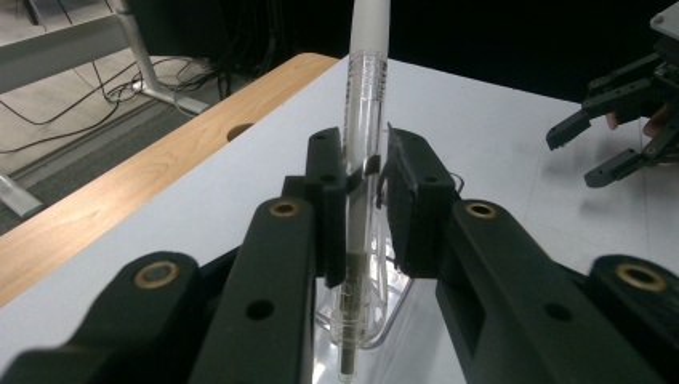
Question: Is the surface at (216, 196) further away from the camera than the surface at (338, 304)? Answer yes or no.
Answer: Yes.

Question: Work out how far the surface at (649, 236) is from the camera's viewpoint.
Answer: ~29.0 centimeters.

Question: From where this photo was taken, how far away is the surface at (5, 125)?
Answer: ~149.7 centimeters.

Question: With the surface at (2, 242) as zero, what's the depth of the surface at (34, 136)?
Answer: ~113.6 centimeters.

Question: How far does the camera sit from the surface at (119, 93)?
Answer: ~171.3 centimeters.

